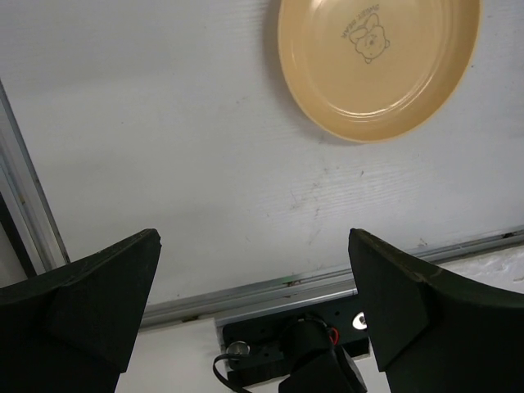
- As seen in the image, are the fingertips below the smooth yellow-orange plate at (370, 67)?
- Yes.
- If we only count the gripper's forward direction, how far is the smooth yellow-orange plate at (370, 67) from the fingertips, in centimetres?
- Approximately 22 centimetres.
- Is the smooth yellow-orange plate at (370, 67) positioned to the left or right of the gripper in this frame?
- The answer is right.
